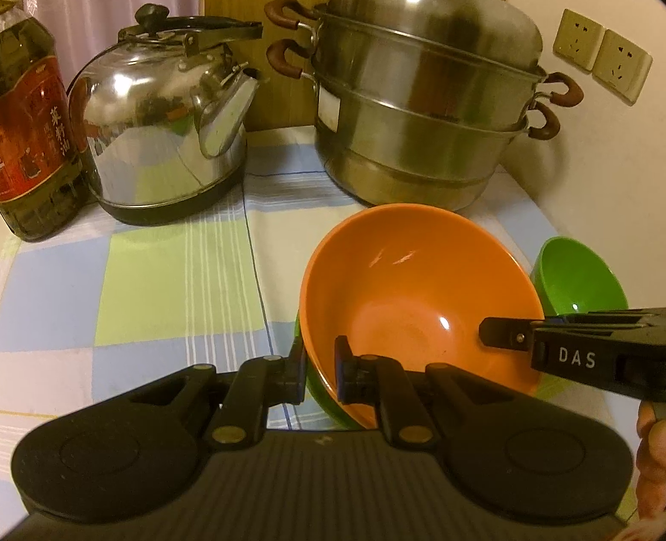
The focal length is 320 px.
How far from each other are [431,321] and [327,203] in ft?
0.717

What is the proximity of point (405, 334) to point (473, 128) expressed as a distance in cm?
21.2

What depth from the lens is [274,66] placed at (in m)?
0.317

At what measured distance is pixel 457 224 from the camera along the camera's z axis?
0.198 m

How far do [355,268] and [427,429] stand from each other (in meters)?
0.149

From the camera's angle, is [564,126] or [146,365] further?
[564,126]

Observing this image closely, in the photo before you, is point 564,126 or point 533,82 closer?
point 533,82

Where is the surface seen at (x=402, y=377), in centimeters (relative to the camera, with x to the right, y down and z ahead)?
(2.1, 3.2, 9.0)

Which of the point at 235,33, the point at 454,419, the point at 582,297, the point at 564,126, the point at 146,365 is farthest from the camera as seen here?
the point at 564,126

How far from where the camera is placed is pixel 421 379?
0.095 meters

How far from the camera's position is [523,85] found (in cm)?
24.3

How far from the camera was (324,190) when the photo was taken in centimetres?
40.4

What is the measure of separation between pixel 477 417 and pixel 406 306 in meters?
0.168

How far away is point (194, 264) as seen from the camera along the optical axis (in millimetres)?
316

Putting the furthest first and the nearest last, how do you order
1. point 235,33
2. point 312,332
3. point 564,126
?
point 564,126, point 235,33, point 312,332

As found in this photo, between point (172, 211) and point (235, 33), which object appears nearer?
point (235, 33)

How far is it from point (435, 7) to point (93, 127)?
1.150ft

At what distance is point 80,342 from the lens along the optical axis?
23.6 cm

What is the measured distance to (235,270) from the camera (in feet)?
1.044

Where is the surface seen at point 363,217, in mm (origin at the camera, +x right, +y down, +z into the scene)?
(18, -32, 189)

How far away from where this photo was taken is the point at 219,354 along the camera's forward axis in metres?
0.263

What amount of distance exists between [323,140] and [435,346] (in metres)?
0.275

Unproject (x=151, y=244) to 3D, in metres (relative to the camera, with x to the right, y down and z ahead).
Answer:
(-0.206, -0.029, 0.322)
